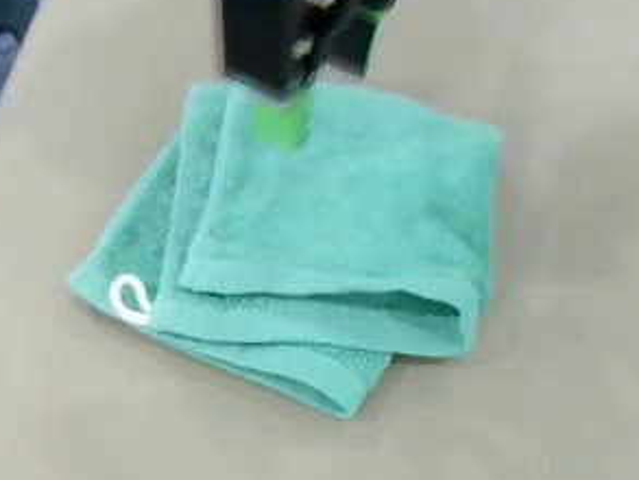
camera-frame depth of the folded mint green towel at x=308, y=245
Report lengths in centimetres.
41.0 cm
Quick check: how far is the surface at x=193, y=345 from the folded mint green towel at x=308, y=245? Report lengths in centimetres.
7.8 cm
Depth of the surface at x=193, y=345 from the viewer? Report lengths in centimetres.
39.3 cm
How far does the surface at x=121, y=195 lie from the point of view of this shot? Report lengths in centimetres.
46.5 cm
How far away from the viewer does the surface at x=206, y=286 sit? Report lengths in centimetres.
39.4 cm
